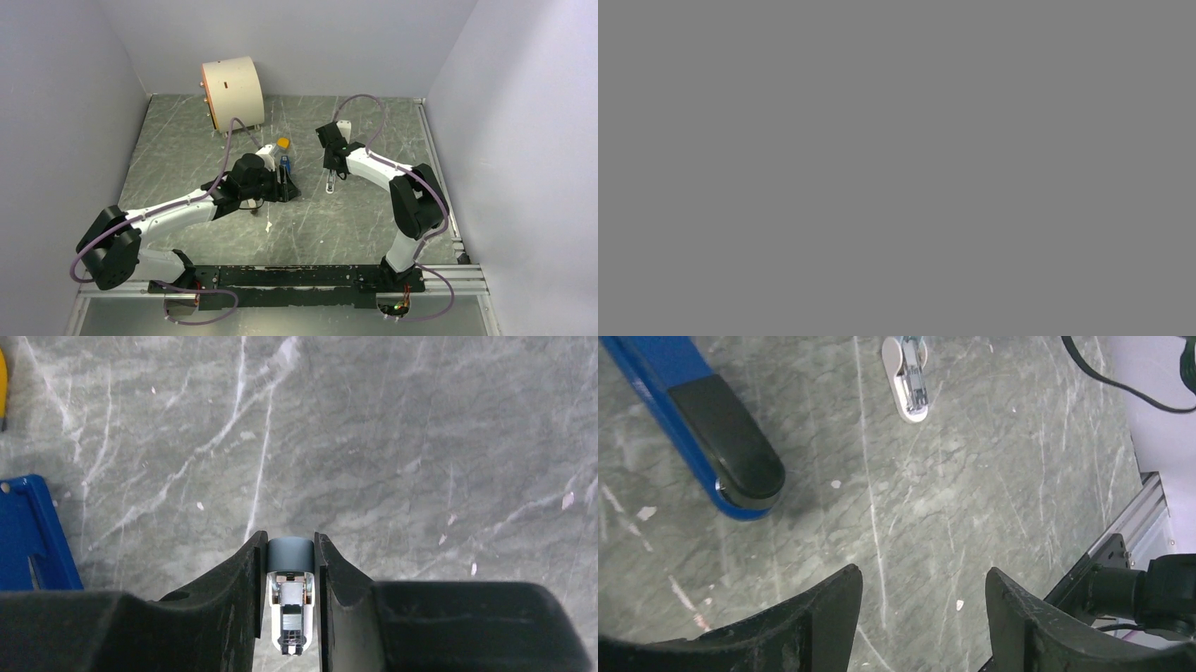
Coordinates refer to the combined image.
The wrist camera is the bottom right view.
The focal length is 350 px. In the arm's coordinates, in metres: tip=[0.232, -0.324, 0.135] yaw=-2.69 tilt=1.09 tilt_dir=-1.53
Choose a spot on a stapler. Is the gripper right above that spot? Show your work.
Stapler: pixel (717, 440)
Going straight down, the gripper lands at: (820, 562)
Offset right in the image ≈ -0.072 m
Offset up in the image ≈ 0.060 m
Image right, in the arm's axes = (cos(yaw), sin(yaw)) = (cos(-2.69), sin(-2.69)) = (-0.900, -0.436)
Image up, in the arm's axes = (-sin(yaw), cos(yaw)) = (0.436, -0.900)
Move = offset right × image right + offset up × image up = -0.072 × (-0.900, -0.436) + 0.060 × (0.436, -0.900) = (0.091, -0.023) m
New position = tip + move = (0.232, -0.324) + (0.091, -0.023) = (0.323, -0.347) m
Length of the move = √(0.091² + (-0.023)²) = 0.094 m
Lined up (within 0.02 m)? 0.094 ≥ 0.02, so no
